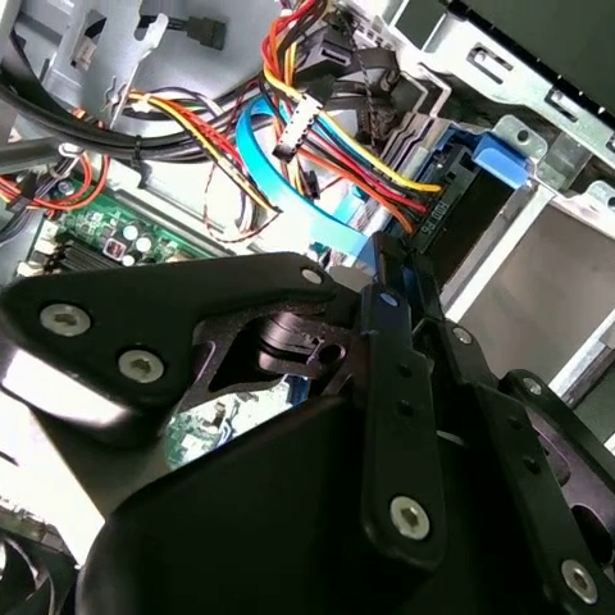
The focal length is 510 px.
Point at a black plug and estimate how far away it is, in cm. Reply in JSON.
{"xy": [205, 31], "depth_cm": 27.1}
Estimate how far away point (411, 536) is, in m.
0.063
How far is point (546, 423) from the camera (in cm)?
11.1
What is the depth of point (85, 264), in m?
0.302
